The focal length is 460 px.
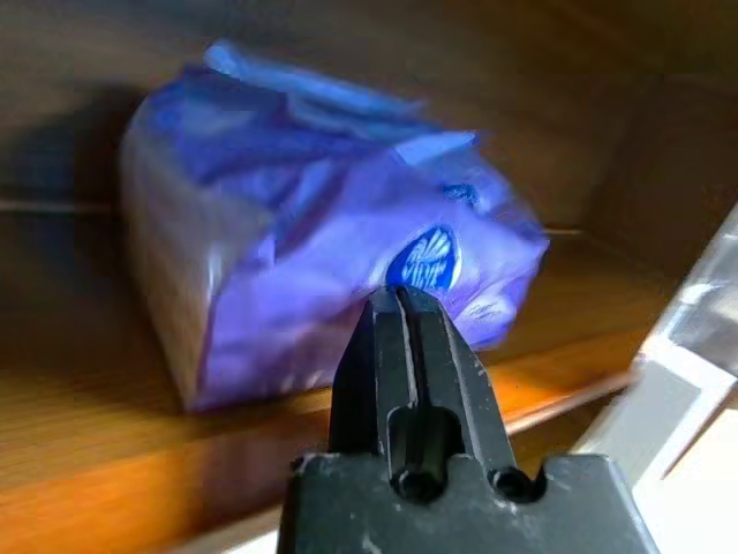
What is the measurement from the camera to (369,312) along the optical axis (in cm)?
9.6

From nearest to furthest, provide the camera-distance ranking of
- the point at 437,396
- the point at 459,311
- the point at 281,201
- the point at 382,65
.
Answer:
the point at 437,396 < the point at 281,201 < the point at 459,311 < the point at 382,65

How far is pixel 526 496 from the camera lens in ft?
0.20

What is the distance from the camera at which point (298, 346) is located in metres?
0.10

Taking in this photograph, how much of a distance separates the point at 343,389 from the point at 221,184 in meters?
0.06

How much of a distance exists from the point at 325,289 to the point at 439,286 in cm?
3.4

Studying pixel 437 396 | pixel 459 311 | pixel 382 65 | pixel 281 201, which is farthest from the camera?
pixel 382 65

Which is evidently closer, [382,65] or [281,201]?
[281,201]

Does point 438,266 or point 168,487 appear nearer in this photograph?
point 168,487

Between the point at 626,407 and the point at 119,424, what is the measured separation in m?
0.16

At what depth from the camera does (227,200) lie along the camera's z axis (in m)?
0.10

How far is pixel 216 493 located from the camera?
0.09 meters

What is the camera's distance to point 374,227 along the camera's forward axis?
4.08 inches

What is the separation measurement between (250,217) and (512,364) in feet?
0.36

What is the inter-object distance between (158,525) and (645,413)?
0.16m

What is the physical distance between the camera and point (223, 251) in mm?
92

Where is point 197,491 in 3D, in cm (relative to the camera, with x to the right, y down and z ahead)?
(-3.2, 4.0, 8.5)

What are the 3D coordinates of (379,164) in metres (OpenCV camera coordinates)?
(0.003, -0.030, 0.118)

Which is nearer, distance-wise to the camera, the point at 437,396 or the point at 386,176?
the point at 437,396

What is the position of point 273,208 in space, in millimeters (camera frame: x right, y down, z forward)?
(-20, -15, 98)

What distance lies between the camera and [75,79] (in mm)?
175

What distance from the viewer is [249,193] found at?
0.330 ft

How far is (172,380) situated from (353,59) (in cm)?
19.5
